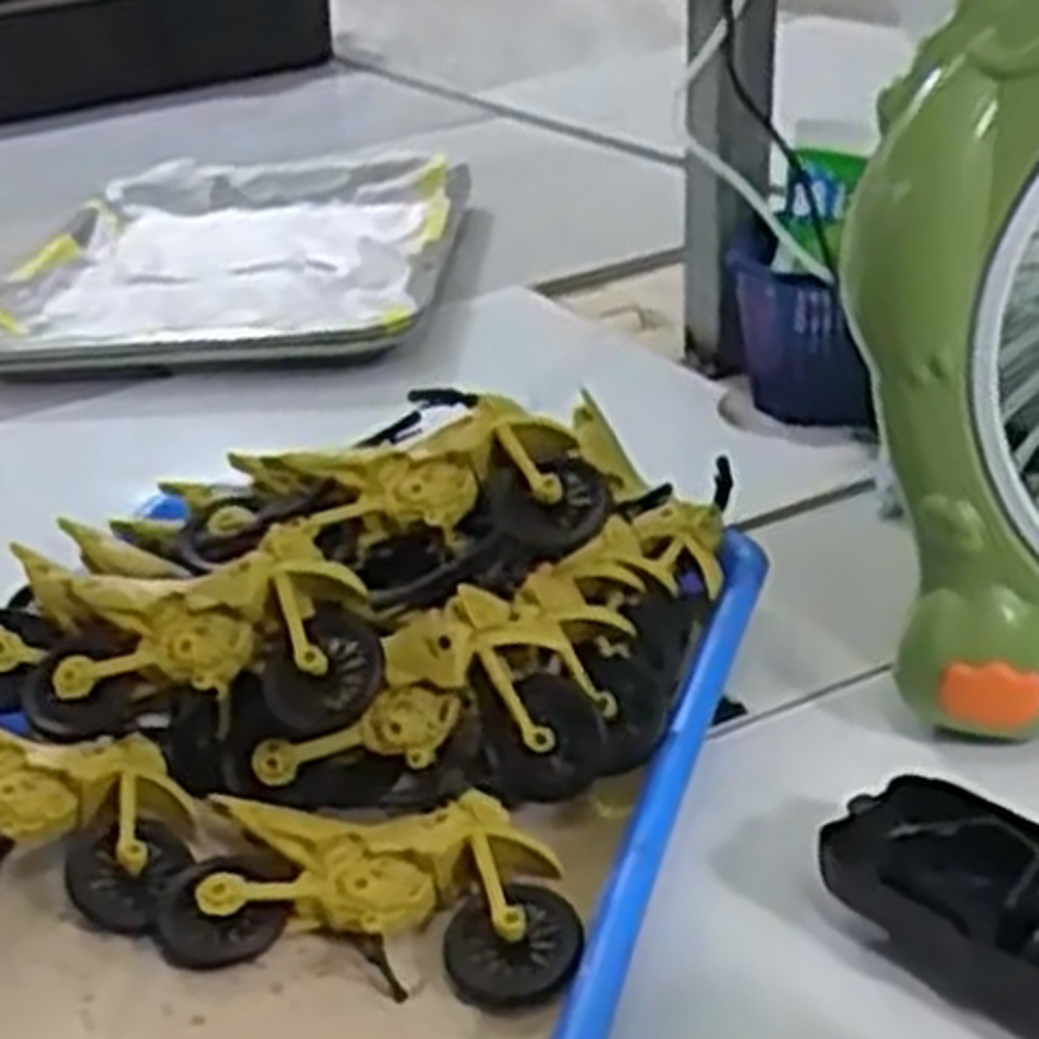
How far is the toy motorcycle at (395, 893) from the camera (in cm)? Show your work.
Edge pixels: (172, 885), (586, 946)
Physical span: about 12.1 cm
Apparent span = sqrt((586 - 172)^2 + (946 - 885)^2) = 418 px
Focal length: about 1570 px
Depth = focal length * physical span / apparent span = 1570 * 12.1 / 418 = 45.4 cm
